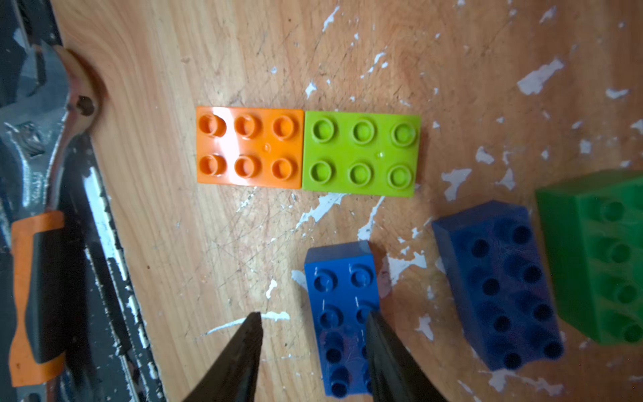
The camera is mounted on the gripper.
After a quarter turn clockwise, is the lime brick at x=360, y=148 above or below the blue lego brick at x=485, y=236?

above

Which sideways nudge to the blue lego brick at x=485, y=236 is the risky one with the orange brick at x=248, y=141 nearby, left or right from the camera's view?

left

If the picture were flipped upside down, would the blue lego brick at x=485, y=236 be below the orange brick at x=248, y=141?

no

A horizontal line sweeps up the photo from the bottom edge. Which of the blue lego brick at x=485, y=236 or the orange brick at x=248, y=141 does it touch first?

the blue lego brick

Numbering the items starting from the image's right edge, which gets number 1, the lime brick at x=360, y=148 or the orange brick at x=248, y=141?

the lime brick

